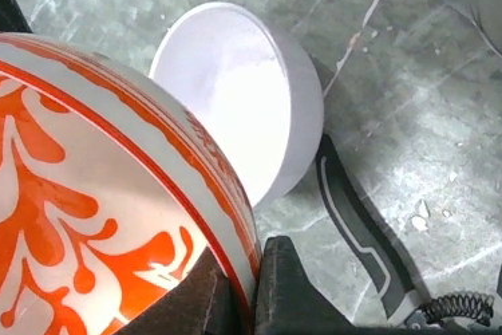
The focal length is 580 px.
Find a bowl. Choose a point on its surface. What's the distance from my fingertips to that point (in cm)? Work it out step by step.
Where the fingertips would meet: pixel (256, 246), depth ≈ 14.9 cm
Bowl: pixel (234, 69), depth ≈ 33.2 cm
Forward = object depth - fingertip depth = 33.2 - 14.9 = 18.3 cm
Right of the fingertips ≈ -2.0 cm
Down from the fingertips ≈ -7.8 cm
Distance = sqrt(forward^2 + right^2 + down^2) = sqrt(18.3^2 + (-2.0)^2 + (-7.8)^2) = 20.0 cm
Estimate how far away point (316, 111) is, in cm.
28.4
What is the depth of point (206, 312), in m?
0.090
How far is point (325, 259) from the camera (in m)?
0.321
